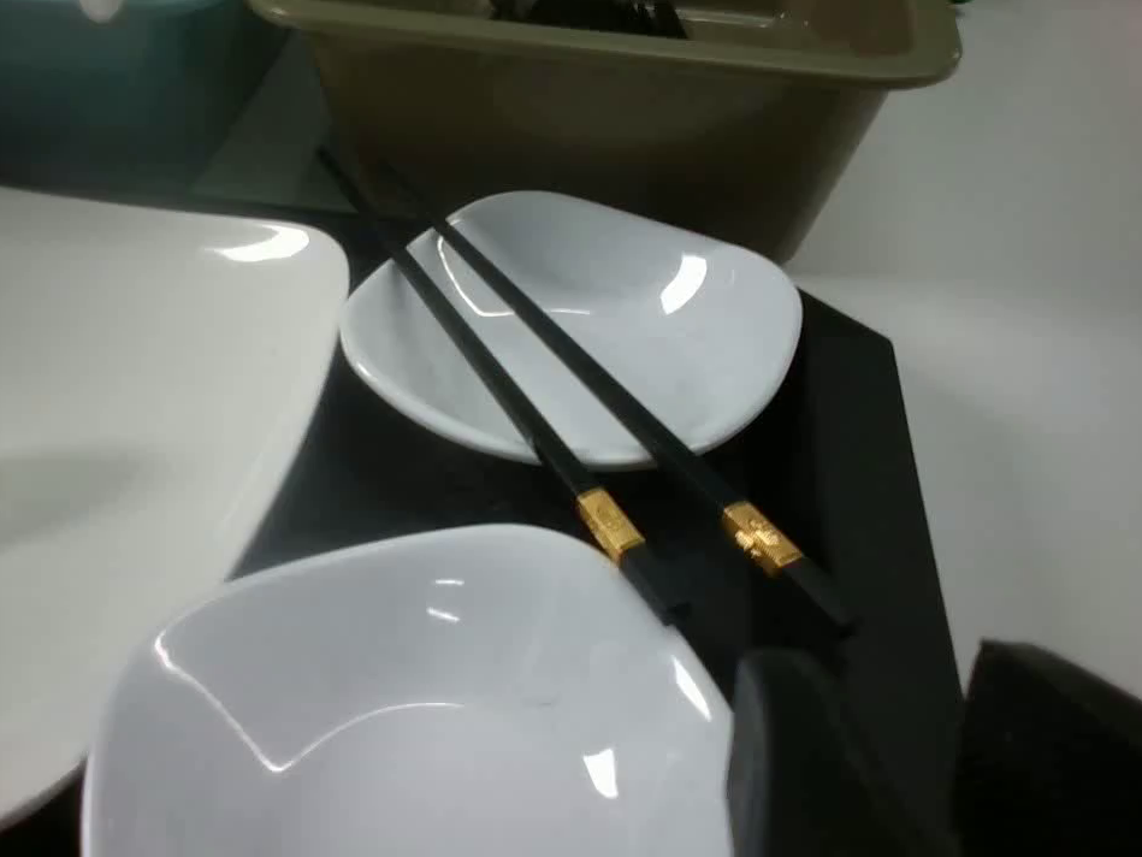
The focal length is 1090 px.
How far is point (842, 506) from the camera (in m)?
0.267
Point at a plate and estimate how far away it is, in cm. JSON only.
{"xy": [429, 692], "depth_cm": 25.0}
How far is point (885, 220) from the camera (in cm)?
43.3
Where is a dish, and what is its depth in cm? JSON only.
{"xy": [680, 307], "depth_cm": 34.0}
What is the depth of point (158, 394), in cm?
32.2
